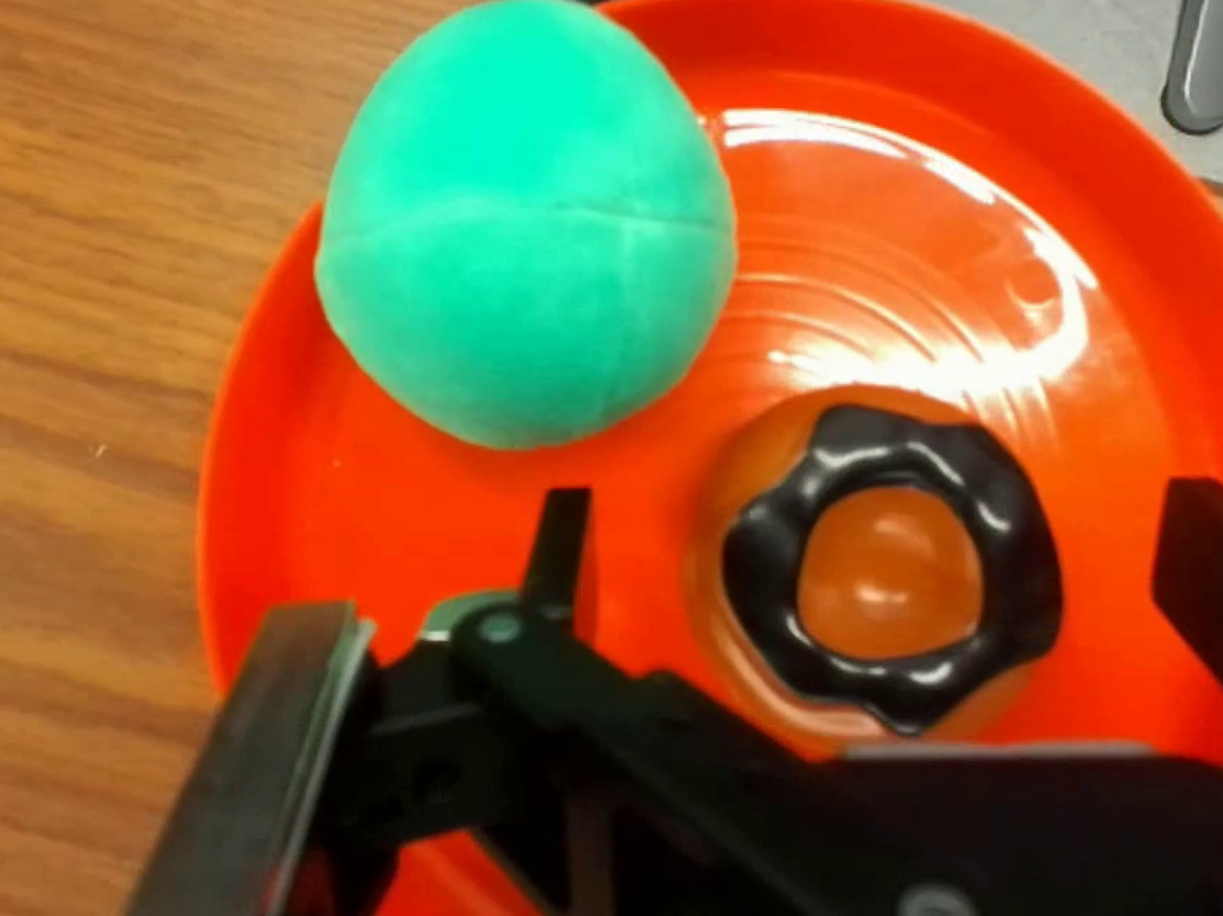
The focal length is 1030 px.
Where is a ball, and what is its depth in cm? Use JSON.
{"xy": [529, 256], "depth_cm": 14.2}
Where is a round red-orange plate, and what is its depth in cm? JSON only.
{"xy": [998, 263], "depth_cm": 19.9}
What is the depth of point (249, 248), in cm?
20.2
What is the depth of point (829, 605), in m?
0.17
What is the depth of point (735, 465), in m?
0.19
